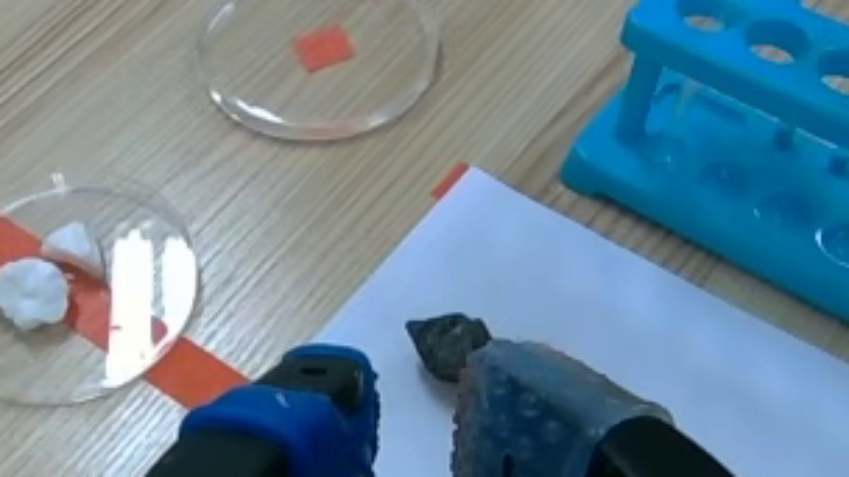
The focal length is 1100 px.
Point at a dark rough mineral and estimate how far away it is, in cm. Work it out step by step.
Position in the image: (445, 341)
Edges: (422, 356), (483, 328)
Size in the image = sqrt((483 - 422)^2 + (356 - 328)^2) = 67 px
True size: about 2.0 cm
Depth = focal length * true size / size in the image = 1100 * 2.0 / 67 = 32.8 cm
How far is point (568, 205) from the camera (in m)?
0.364
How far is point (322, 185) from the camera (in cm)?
37.5
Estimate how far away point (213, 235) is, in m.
0.366
